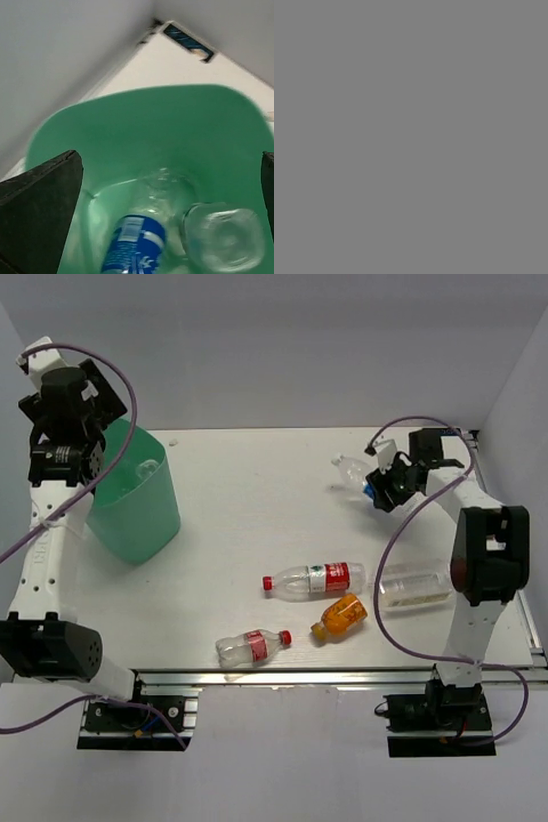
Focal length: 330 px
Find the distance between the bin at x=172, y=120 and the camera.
Around 13.6 inches
